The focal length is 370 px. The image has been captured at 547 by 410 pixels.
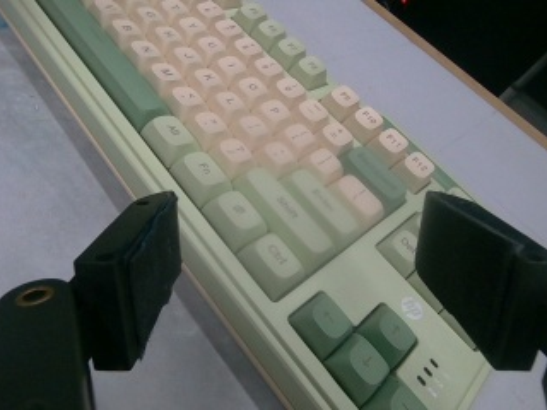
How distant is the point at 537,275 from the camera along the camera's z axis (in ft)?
0.227

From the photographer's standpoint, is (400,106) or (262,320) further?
(400,106)

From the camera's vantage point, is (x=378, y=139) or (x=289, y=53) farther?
(x=289, y=53)

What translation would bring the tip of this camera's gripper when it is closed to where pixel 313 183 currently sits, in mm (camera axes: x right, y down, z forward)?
(11, -16, 57)

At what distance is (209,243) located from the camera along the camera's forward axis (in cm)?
14.1

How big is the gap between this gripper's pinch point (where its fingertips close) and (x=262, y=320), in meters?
0.041

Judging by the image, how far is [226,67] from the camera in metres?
0.199

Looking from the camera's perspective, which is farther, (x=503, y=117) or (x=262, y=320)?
(x=503, y=117)

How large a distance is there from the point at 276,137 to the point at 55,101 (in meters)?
0.111

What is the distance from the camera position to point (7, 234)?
136mm

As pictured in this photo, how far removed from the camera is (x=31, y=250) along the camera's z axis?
0.136 metres

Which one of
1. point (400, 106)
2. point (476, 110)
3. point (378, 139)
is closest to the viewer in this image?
point (378, 139)

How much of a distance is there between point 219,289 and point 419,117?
0.251 meters

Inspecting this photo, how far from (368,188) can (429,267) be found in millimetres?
88

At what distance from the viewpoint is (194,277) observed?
0.147m

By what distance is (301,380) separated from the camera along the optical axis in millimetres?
123

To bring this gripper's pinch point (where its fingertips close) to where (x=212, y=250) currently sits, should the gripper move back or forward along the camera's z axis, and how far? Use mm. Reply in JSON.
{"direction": "forward", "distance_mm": 27}

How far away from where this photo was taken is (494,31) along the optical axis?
4.750ft

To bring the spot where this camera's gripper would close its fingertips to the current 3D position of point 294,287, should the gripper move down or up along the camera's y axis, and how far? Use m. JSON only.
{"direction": "down", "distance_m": 0.025}

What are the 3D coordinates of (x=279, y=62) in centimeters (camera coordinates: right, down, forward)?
(0.4, -8.6, 22.4)

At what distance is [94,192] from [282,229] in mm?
84

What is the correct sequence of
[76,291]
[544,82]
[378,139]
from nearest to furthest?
[76,291], [378,139], [544,82]

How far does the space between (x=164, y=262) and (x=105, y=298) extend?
22mm

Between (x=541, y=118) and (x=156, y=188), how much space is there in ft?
5.454

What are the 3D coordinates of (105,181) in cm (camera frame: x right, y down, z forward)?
(-7.5, -1.0, 16.5)

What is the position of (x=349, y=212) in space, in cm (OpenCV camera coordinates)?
(3.5, 0.3, 17.0)

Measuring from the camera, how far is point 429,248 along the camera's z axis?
0.317 ft
